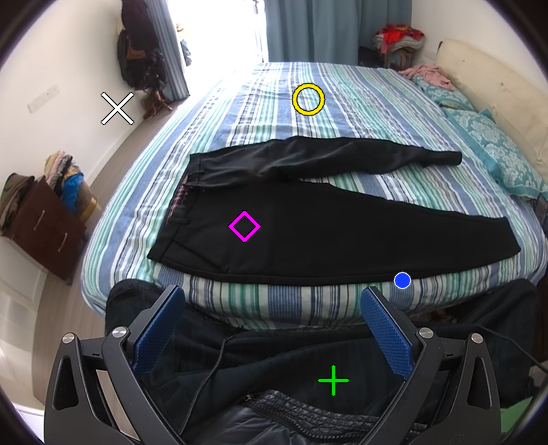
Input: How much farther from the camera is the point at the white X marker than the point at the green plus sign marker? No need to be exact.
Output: about 134 cm
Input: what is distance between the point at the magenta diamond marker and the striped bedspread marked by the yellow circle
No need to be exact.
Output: about 72 cm
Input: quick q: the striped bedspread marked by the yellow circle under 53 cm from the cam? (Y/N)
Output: N
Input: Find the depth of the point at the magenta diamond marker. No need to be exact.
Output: about 39 cm
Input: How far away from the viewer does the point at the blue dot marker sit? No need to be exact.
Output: about 31 cm
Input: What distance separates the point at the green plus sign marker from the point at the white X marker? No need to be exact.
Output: about 260 cm
